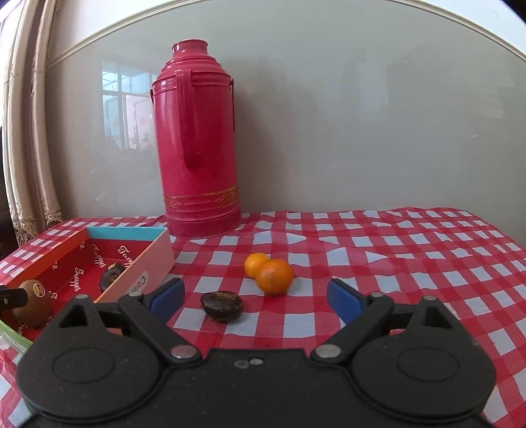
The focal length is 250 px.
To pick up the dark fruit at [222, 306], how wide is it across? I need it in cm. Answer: Probably around 4.0 centimeters.
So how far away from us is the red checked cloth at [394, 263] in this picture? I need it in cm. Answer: Close to 28.7 centimeters.
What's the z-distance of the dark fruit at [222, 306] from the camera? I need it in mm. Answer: The camera is 216 millimeters from the dark fruit at [222, 306].
